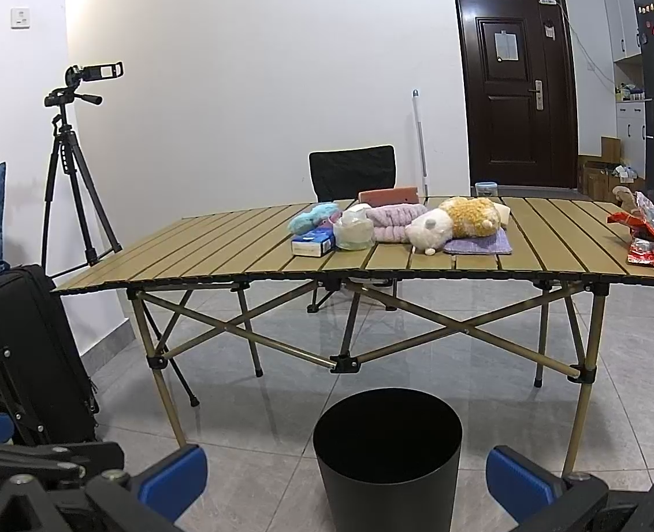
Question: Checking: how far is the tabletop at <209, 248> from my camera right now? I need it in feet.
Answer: 2.7

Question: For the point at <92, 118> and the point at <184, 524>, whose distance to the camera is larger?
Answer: point at <92, 118>

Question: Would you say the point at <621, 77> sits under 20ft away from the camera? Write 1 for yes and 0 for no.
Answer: 1

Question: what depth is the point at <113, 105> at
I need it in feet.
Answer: 8.2

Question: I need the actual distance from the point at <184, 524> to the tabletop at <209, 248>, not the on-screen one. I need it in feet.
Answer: 1.9

